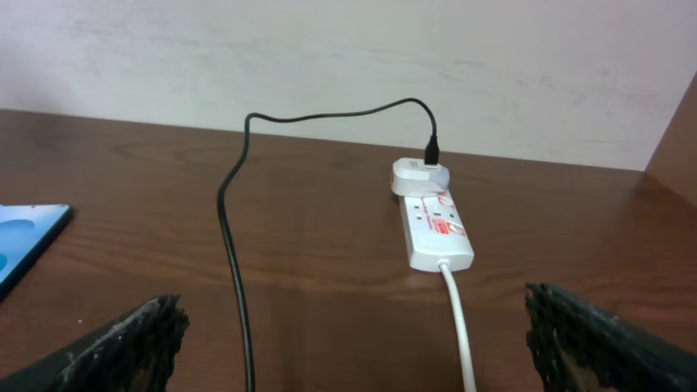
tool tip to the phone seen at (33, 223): 40 cm.
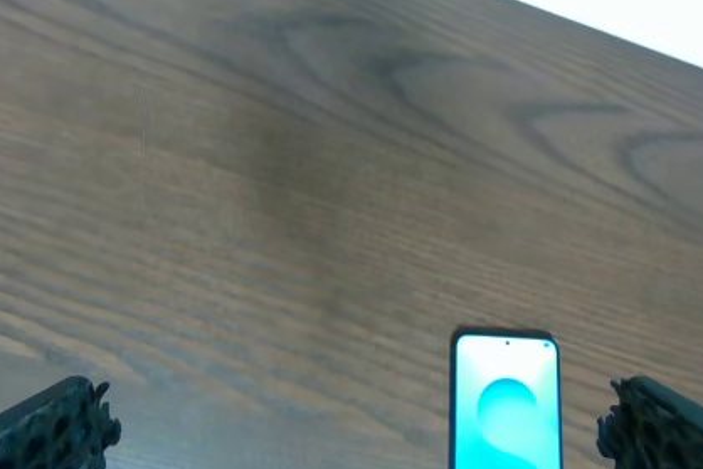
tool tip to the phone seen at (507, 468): 30 cm.
